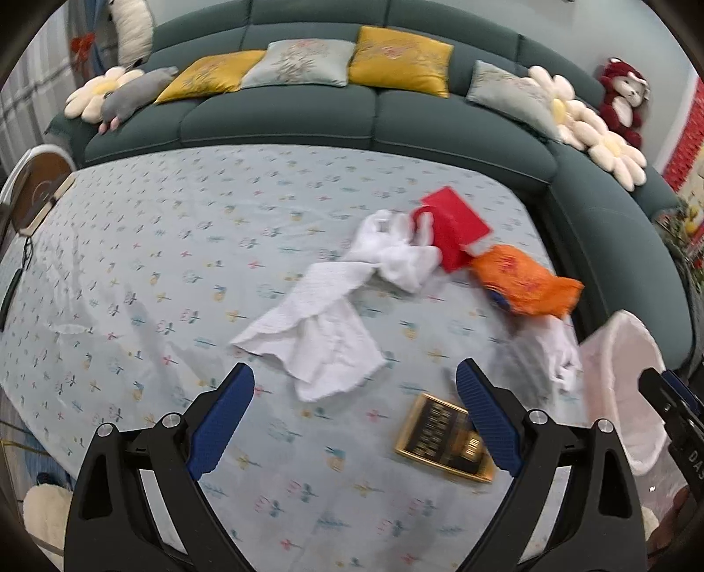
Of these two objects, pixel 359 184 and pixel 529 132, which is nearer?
pixel 359 184

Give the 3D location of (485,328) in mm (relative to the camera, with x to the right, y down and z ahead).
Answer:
(138, 44, 256)

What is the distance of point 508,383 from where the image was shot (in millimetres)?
218

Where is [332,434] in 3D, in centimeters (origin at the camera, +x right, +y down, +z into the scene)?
(-1.6, 11.7, 19.1)

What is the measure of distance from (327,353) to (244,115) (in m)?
0.848

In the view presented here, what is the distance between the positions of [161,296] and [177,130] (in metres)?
0.858

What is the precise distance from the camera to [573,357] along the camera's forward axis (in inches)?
8.98

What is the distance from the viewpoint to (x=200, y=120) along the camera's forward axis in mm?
707

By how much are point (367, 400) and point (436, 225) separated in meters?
0.201

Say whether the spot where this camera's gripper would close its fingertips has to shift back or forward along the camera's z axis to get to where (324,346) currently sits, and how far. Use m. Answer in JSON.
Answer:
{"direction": "forward", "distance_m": 0.099}

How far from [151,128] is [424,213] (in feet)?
3.532

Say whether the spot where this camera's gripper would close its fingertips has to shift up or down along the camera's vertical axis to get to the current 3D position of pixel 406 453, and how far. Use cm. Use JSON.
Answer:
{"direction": "down", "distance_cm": 9.2}

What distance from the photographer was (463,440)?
182mm

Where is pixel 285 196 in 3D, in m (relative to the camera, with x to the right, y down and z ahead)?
(-0.093, -0.122, 0.350)

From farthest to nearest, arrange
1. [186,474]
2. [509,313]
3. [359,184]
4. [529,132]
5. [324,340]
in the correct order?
[529,132], [359,184], [509,313], [324,340], [186,474]

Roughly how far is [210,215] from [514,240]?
0.426 meters

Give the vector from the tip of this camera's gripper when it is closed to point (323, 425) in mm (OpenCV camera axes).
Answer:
(-23, 75, 64)

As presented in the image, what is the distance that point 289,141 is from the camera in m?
0.756

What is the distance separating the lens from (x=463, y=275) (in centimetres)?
29.4

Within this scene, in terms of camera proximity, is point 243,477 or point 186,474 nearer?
point 186,474

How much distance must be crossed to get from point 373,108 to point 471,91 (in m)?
0.458

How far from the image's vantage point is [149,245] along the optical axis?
0.282m

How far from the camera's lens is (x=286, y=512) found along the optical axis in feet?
0.489

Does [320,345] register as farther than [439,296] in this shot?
No

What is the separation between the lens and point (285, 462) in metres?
0.174

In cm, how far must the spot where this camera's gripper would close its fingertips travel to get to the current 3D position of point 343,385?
9.1

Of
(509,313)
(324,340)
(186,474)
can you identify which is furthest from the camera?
(509,313)
